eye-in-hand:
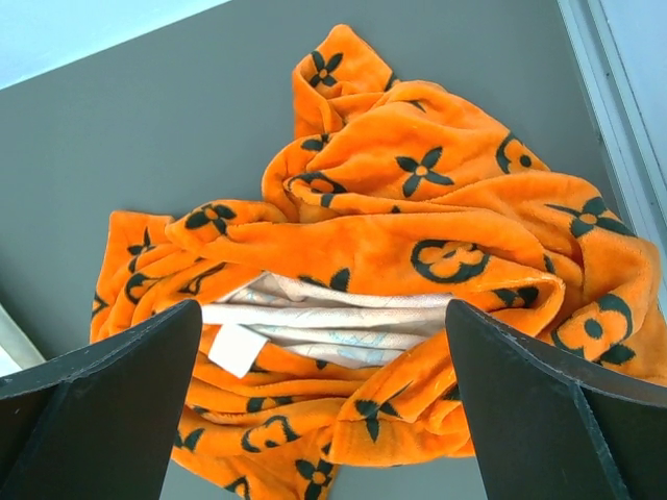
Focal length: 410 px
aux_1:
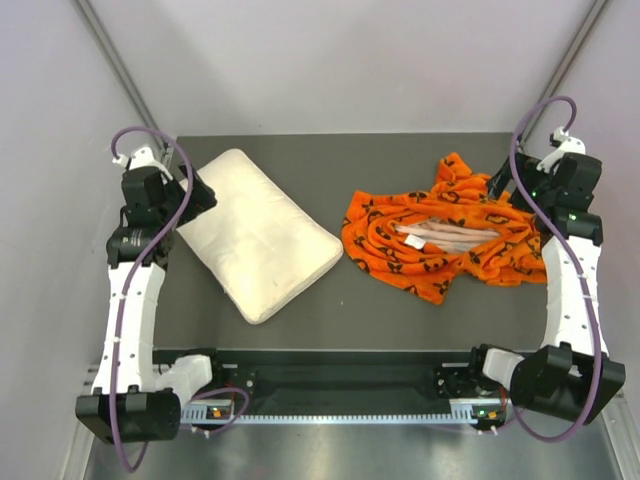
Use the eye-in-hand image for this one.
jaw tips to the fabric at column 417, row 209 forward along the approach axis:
15.6 cm
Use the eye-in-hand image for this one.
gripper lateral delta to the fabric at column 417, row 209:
right by 6.9 cm
